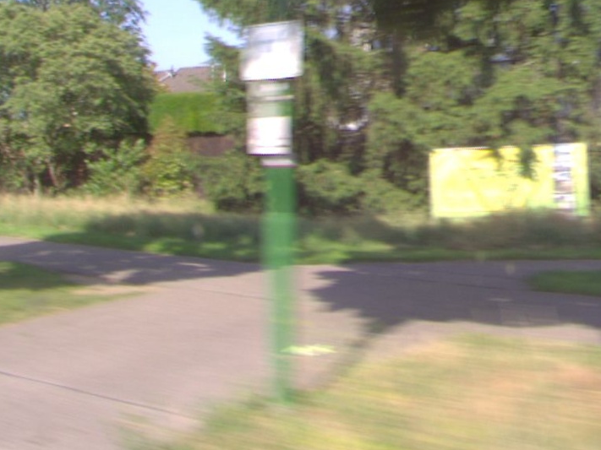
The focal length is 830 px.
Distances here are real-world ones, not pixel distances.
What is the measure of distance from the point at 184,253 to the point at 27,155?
18.8 metres

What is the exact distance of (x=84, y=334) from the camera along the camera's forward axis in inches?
292

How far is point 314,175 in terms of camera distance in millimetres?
20057

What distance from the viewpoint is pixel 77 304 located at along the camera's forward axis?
8.87 m

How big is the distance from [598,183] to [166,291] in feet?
38.8

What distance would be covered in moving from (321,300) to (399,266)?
10.7 feet

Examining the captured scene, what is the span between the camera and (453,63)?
19651 millimetres

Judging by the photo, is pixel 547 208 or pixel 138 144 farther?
pixel 138 144

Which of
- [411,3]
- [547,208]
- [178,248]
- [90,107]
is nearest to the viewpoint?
[411,3]

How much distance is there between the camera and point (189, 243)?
1445 centimetres

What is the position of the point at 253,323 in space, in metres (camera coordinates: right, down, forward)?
(-0.37, 0.81, 7.38)

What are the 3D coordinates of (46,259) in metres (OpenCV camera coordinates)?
(-3.38, 0.44, 12.22)

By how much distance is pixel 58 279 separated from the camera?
10.3m

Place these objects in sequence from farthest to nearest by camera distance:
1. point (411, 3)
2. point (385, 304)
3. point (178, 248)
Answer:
point (178, 248), point (385, 304), point (411, 3)

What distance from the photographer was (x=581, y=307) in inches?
297

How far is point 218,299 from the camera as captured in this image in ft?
28.3

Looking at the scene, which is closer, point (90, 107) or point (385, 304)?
point (385, 304)

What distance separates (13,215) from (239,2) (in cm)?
742

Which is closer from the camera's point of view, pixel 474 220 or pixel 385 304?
pixel 385 304

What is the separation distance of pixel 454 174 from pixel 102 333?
39.3ft

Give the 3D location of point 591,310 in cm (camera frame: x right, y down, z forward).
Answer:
(267, 77, 735)

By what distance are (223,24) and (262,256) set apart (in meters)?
11.0

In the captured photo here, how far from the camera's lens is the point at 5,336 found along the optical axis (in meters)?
7.62
